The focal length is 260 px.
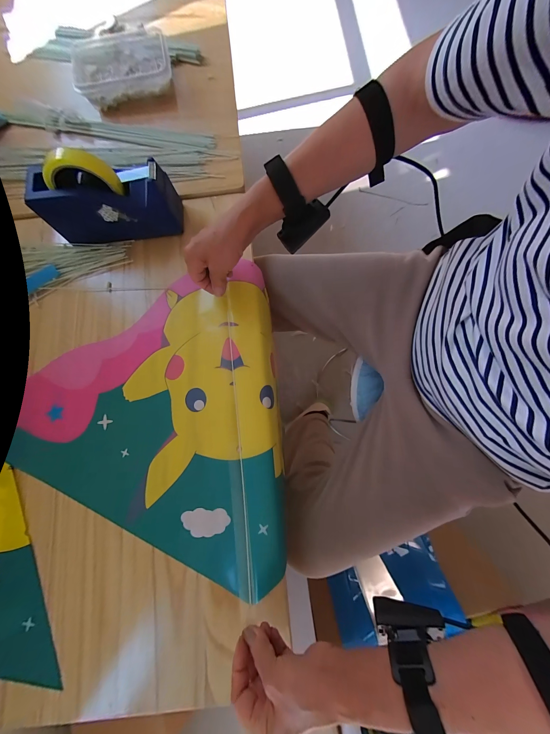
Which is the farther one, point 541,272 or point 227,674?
point 227,674

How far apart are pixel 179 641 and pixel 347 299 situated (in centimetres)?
57.5

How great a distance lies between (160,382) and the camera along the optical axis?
0.415 m

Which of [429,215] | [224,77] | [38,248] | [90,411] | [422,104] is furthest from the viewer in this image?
[429,215]

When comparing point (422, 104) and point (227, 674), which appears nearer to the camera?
point (422, 104)

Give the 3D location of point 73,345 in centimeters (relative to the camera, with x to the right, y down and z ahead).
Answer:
(-33.9, -3.6, 43.1)

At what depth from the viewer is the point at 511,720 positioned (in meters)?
0.197

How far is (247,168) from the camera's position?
110.3 cm

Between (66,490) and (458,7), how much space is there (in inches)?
115.14

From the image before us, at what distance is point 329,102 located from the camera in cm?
115.3

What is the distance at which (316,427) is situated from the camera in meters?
0.709

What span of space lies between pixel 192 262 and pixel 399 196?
1010 mm

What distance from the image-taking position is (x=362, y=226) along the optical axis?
104.6 cm

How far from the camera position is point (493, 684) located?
21.1cm

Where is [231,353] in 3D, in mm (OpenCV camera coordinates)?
(-71, -22, 418)

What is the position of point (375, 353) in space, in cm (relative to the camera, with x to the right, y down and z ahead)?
(16.7, -2.2, 42.4)

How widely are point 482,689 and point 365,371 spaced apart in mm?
372

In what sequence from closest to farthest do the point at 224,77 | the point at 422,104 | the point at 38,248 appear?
the point at 422,104 → the point at 38,248 → the point at 224,77

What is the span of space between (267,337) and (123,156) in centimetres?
45.1

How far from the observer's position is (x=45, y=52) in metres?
0.541

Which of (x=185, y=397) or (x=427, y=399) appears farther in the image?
(x=185, y=397)

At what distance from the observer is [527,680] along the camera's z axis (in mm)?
206

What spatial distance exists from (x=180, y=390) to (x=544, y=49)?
1.550 feet
